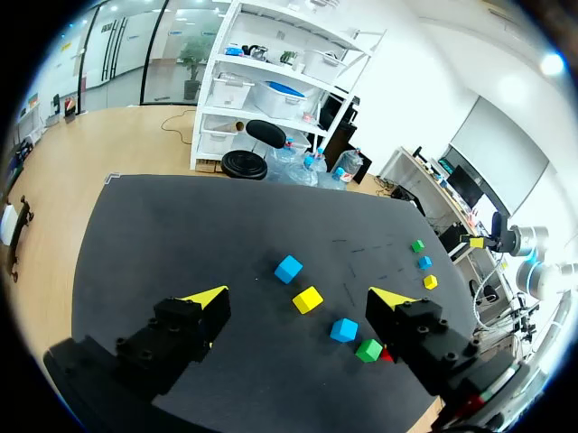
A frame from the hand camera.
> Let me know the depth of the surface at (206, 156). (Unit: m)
1.4 m
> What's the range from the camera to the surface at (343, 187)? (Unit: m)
1.4 m
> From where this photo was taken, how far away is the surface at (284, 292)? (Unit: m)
0.3 m
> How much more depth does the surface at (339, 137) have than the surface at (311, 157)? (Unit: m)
0.5 m
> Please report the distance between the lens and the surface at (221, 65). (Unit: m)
1.1 m
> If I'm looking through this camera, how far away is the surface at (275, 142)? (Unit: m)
1.2 m
